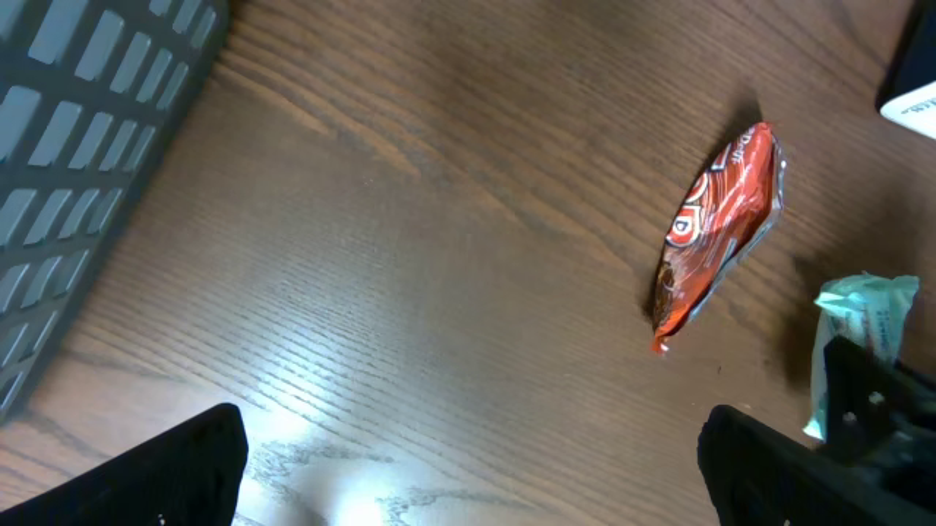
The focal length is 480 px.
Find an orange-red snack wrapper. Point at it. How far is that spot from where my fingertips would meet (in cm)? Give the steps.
Where the fingertips would meet: at (466, 432), depth ≈ 9.5 cm
Orange-red snack wrapper: at (729, 211), depth ≈ 31.5 cm
Ahead = object depth - fingertip depth = 31.5 - 9.5 = 22.0 cm
Right of the fingertips ≈ 17.2 cm
Down from the fingertips ≈ -6.9 cm
Straight-line distance = √(ahead² + right² + down²) = √(22.0² + 17.2² + (-6.9)²) = 28.8 cm
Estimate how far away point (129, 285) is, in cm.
29.6
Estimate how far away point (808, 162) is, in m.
0.343
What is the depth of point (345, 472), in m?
0.322
